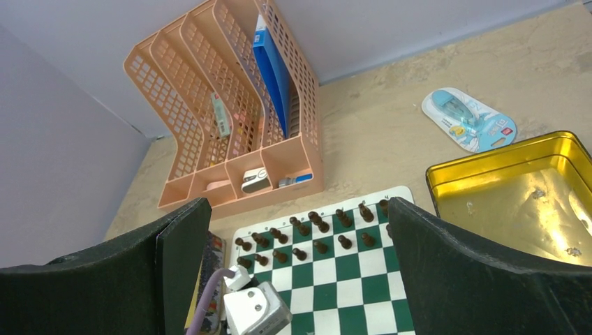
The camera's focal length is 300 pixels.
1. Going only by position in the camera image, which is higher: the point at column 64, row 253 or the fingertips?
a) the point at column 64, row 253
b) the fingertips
b
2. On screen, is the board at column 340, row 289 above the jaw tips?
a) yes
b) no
b
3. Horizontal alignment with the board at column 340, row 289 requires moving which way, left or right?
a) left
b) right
b
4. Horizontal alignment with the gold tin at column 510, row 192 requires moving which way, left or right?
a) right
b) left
a
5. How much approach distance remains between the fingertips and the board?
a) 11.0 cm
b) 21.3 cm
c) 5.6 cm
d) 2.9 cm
c
